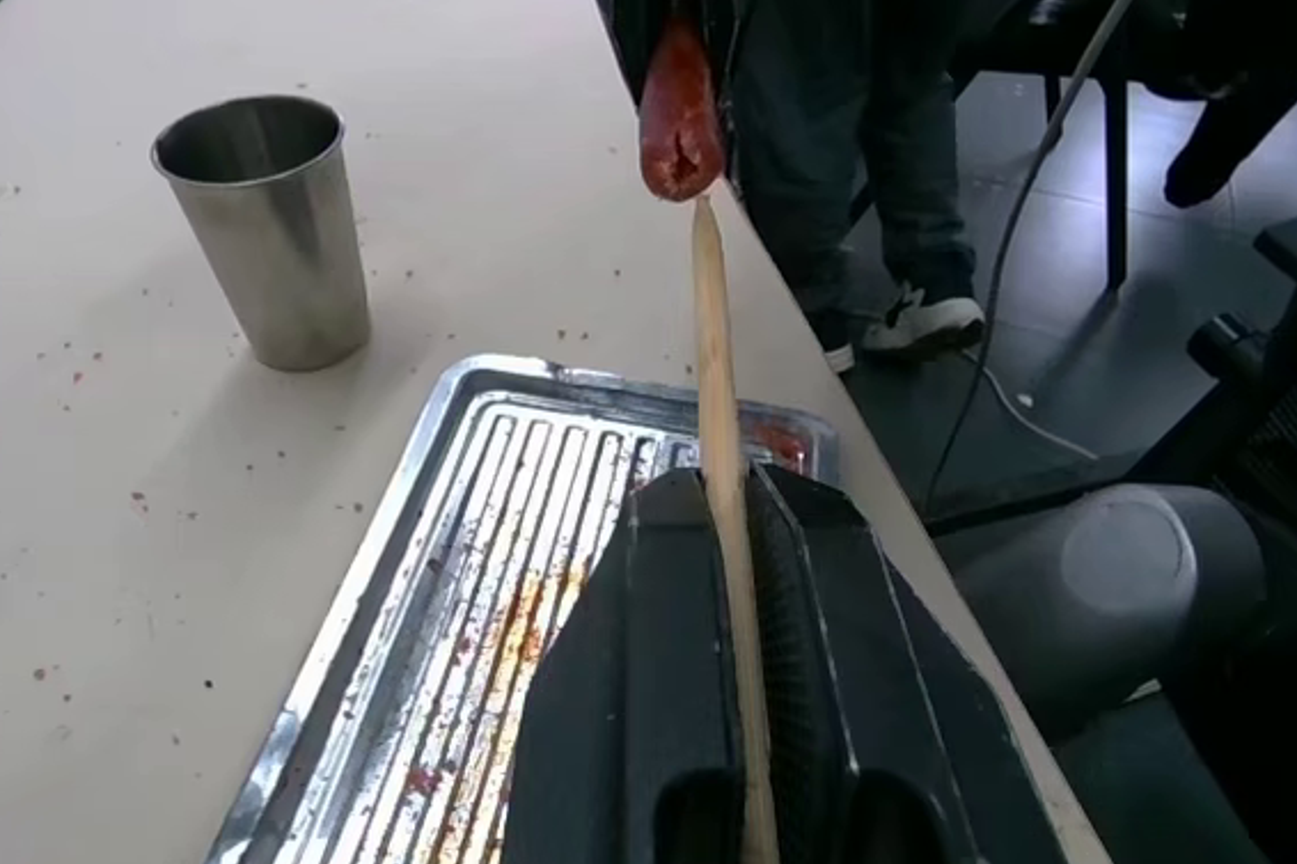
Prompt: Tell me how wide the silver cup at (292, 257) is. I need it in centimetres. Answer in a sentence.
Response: From the image, the width of the silver cup at (292, 257) is estimated at 5.2 cm.

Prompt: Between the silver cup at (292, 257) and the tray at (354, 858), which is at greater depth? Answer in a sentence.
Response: Comparing the silver cup at (292, 257) with the tray at (354, 858), the object at greater depth is the silver cup.

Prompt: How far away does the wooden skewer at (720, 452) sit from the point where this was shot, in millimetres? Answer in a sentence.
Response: The wooden skewer at (720, 452) sits 99 mm from the camera.

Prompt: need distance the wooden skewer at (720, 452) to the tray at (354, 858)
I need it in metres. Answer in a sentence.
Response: The distance separating the wooden skewer at (720, 452) and the tray at (354, 858) is roughly 0.156 m.

